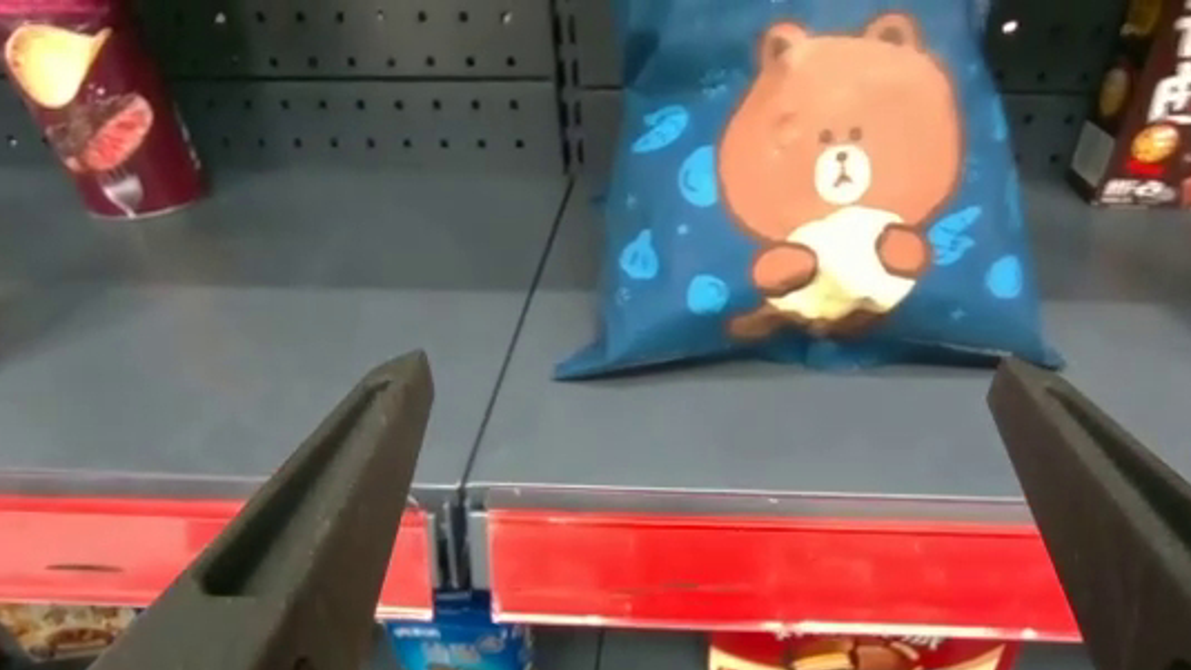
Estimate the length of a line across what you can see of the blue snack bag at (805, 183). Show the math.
Real size ≈ 13.7 cm
Edges: (611, 188), (1016, 179)
Apparent size = √((1016 − 611)² + (188 − 179)²) = 405 px
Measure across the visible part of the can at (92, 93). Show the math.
Real size ≈ 6.7 cm
Edges: (40, 125), (150, 58)
Apparent size = √((150 − 40)² + (125 − 58)²) = 129 px
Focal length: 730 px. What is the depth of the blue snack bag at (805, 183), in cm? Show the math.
Distance = focal length × real size / apparent size = 730 × 13.7 / 405 = 24.7 cm
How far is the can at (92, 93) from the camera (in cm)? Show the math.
Distance = focal length × real size / apparent size = 730 × 6.7 / 129 = 37.9 cm
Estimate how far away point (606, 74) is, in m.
0.409
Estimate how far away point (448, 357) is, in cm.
29.8
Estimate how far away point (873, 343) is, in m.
0.270
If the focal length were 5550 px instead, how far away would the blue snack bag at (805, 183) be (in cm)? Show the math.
Distance = focal length × real size / apparent size = 5550 × 13.7 / 405 = 187.7 cm
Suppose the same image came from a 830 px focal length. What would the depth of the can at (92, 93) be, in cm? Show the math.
Distance = focal length × real size / apparent size = 830 × 6.7 / 129 = 43.1 cm
